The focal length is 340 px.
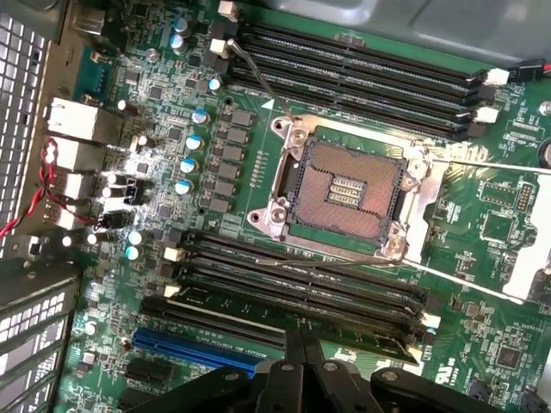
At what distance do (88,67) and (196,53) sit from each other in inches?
2.41

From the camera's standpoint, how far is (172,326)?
20.9cm

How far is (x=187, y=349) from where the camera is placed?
199 millimetres

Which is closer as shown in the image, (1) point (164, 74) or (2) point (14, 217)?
(2) point (14, 217)

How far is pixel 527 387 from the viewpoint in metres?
0.202

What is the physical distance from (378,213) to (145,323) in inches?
6.17

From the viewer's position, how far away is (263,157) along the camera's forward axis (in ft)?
0.655

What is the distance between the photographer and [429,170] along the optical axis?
193 millimetres

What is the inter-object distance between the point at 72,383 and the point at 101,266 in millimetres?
79

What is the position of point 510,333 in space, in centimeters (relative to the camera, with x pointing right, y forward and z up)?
(14.2, 20.1, -7.4)

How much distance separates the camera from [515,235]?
0.649ft

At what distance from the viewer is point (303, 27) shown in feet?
0.634

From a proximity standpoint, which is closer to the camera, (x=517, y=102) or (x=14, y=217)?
(x=14, y=217)

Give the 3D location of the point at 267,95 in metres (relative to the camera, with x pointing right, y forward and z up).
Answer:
(-0.004, 0.198, 0.067)

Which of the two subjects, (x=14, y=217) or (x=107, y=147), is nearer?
(x=14, y=217)

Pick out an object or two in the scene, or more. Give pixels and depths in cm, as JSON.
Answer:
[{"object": "bare processor socket", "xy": [339, 189], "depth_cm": 19.9}]

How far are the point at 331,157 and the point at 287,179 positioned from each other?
2.8cm

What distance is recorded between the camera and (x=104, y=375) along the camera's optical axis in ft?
0.696
